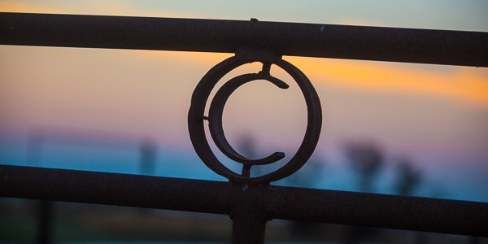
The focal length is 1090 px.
From where the picture was taken, the circular metal ring is about 6.4 ft away.
Point x=241, y=189 has a depth from the camera of 6.1 ft.
The distance from the camera to point x=326, y=198 is 6.0 ft.
The distance separating point x=107, y=21 and the circular metal ring at x=219, y=109 is roughly 0.8 ft.
Point x=107, y=21 sits 6.4 ft from the camera.
Point x=315, y=194 is at a depth of 6.0 ft.
The actual distance between point x=315, y=194 and point x=241, y=189 is close to 0.4 ft.
